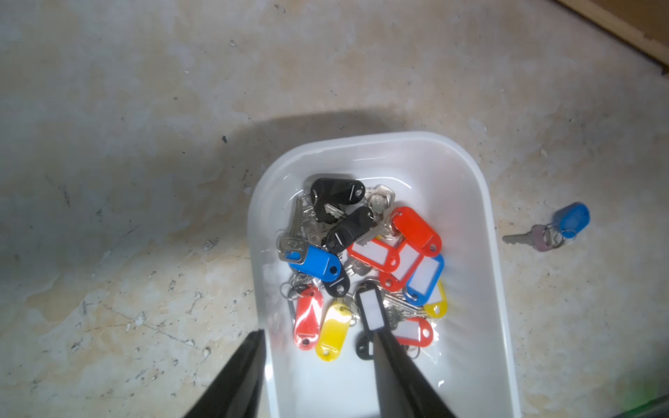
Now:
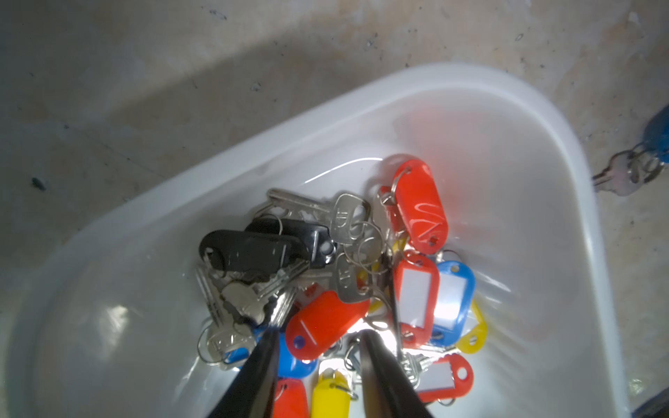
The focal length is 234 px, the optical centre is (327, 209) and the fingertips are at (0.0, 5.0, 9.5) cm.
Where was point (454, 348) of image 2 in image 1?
[422, 310]
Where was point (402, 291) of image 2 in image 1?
[400, 256]
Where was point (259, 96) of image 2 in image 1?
[341, 132]
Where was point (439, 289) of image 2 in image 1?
[420, 263]
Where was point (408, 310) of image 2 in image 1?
[400, 269]
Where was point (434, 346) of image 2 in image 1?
[410, 303]
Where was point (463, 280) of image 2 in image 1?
[437, 263]
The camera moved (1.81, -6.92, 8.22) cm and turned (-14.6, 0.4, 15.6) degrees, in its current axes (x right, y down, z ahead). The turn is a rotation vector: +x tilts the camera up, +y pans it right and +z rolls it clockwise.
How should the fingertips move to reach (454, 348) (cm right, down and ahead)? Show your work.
Same point in image 1: (422, 310)
Lens distortion: small
Without the rotation = (422, 310) rotated by (14.6, -0.4, -15.6) degrees = (429, 219)
Shift in y = 219 − 348 = -129 px
Pixels from centre = 219 − 209 = 10 px
Depth = (focal length × move down − pixels from centre × move ahead) ÷ shift = (234 × (-6.92) − 10 × 8.22) ÷ (-129) = (-1619.28 − 82.2) ÷ (-129) = -1701.48 ÷ (-129) = 13.2 cm
Right of the camera ≈ 7.2 cm
Down from the camera ≈ 7.4 cm
From the fingertips = (right, down, depth) − fingertips = (7.2, 7.4, 13.2) − (0.0, 5.0, 9.5) = (7.2, 2.4, 3.7) cm
Between the fingers? no
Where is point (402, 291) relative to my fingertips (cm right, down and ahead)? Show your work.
Same point in image 1: (400, 256)
Lens distortion: small
Without the rotation = (400, 256) rotated by (14.6, -0.4, -15.6) degrees = (399, 176)
Shift in y = 176 − 291 = -115 px
Pixels from centre = 176 − 209 = -33 px
Depth = (focal length × move down − pixels from centre × move ahead) ÷ shift = (234 × (-6.92) − (-33) × 8.22) ÷ (-115) = (-1619.28 − (-271.26)) ÷ (-115) = -1348.02 ÷ (-115) = 11.7 cm
Right of the camera ≈ 3.8 cm
Down from the camera ≈ 3.9 cm
From the fingertips = (right, down, depth) − fingertips = (3.8, 3.9, 11.7) − (0.0, 5.0, 9.5) = (3.8, -1.1, 2.2) cm
Between the fingers? no
